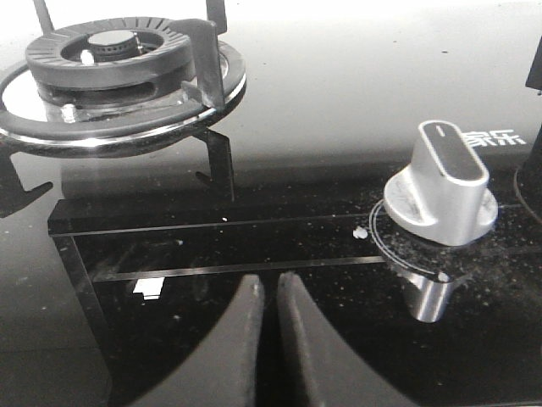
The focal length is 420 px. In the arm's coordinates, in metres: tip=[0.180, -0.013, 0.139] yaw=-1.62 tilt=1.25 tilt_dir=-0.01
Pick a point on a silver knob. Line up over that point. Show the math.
Silver knob: pixel (439, 198)
Where the gripper would land: (274, 357)
Gap right in the picture ~ 0.059 m
Gap up in the picture ~ 0.043 m
Picture right, in the arm's axes = (cos(yaw), sin(yaw)) = (cos(-1.62), sin(-1.62)) = (-0.049, -0.999)
Picture up, in the arm's axes = (-sin(yaw), cos(yaw)) = (0.999, -0.049)
Move = gap right * picture right + gap up * picture up = 0.059 * (-0.049, -0.999) + 0.043 * (0.999, -0.049) = (0.040, -0.061) m
Goal = tip + move = (0.180, -0.013) + (0.040, -0.061) = (0.220, -0.074) m
Distance to move = sqrt(0.040**2 + (-0.061)**2) = 0.073 m
Lined up to begin with (within 0.02 m)? 0.073 >= 0.02, so no
